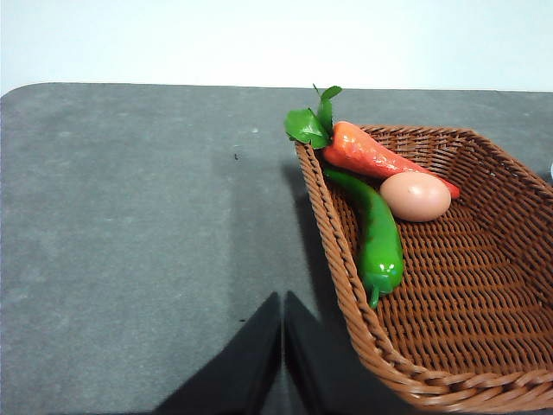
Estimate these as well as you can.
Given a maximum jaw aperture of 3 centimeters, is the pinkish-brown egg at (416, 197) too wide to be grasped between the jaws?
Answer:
yes
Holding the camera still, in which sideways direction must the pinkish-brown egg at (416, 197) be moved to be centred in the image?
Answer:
left
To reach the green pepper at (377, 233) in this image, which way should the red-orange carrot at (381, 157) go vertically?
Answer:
down
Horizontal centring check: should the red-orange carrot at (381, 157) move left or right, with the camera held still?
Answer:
left
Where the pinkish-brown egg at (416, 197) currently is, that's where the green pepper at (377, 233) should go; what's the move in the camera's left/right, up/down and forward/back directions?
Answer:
right: 4.4 centimeters, up: 2.7 centimeters, forward: 4.6 centimeters
